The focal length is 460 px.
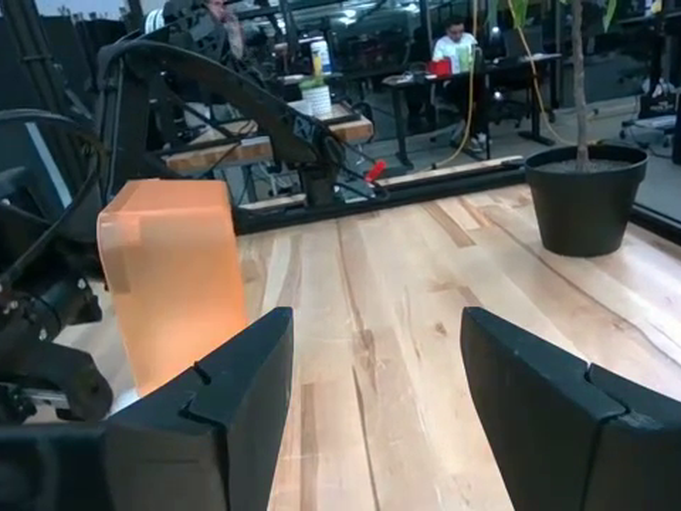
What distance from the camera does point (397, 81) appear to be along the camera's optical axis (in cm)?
338.8

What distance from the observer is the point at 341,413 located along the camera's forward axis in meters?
0.34

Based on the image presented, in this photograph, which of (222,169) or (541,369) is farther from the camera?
(222,169)

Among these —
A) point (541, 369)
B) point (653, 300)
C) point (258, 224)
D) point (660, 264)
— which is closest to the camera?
point (541, 369)

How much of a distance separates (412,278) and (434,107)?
3.37 meters

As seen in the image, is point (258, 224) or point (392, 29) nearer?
point (258, 224)

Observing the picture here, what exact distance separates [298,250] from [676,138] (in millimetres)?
3327

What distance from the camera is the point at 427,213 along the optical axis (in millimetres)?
709

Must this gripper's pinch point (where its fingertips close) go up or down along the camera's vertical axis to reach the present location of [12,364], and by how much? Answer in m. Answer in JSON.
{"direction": "down", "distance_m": 0.049}

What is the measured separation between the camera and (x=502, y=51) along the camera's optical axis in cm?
355.8

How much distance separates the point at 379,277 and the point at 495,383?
1.487 ft

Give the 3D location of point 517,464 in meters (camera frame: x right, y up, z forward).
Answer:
(0.031, -0.037, 0.081)

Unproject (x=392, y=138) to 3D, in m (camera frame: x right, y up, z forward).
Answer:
(0.414, 0.936, 3.697)

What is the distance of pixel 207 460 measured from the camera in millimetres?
57

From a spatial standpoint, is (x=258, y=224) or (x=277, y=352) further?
(x=258, y=224)

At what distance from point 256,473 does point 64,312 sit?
30.6 centimetres

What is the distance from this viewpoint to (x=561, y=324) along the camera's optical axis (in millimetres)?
398

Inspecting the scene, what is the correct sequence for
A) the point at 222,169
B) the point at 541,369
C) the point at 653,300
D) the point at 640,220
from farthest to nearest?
the point at 222,169
the point at 640,220
the point at 653,300
the point at 541,369

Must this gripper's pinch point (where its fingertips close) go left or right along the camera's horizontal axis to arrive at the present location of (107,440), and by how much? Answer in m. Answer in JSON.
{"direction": "left", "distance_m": 0.029}

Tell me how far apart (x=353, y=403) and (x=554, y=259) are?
0.968ft

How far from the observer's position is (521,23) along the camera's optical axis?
3492 mm

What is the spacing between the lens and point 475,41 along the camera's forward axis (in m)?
3.44

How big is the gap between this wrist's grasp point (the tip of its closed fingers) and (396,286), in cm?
40.9

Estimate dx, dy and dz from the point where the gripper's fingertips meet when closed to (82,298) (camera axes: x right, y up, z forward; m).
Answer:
(-0.206, -0.014, 0.241)

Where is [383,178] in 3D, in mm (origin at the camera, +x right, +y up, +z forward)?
(78, 140, 835)

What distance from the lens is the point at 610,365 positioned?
13.49 inches

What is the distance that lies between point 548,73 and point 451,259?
3.64 meters
